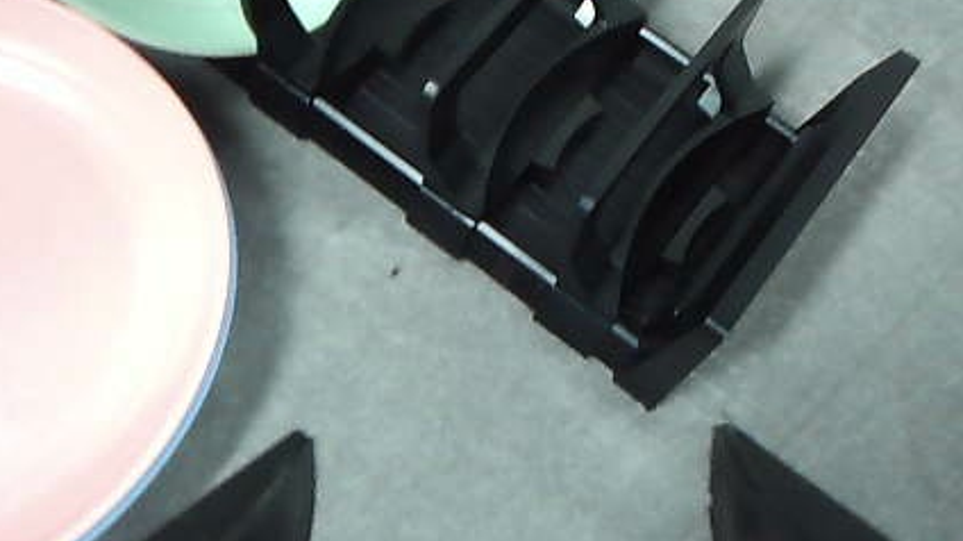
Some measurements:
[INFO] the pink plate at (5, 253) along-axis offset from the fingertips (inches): 8
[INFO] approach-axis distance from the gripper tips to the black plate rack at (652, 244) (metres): 0.22
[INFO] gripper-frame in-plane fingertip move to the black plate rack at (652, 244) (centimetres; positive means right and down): (5, 6)
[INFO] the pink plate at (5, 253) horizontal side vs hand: left
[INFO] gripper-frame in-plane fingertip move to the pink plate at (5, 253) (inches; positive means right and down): (-6, 2)
